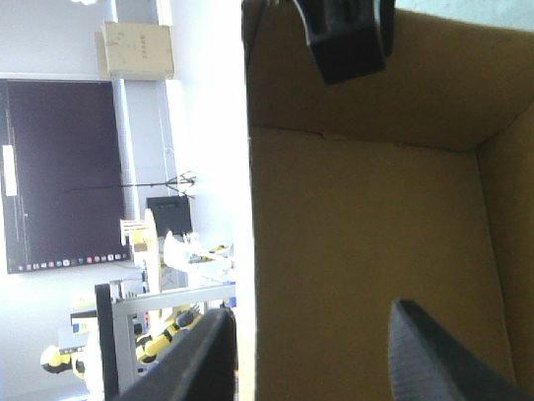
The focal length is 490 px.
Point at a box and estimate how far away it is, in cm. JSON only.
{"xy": [132, 49], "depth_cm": 505.0}
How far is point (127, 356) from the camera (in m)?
2.046
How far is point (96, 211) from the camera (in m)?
4.991
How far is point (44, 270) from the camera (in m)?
4.802
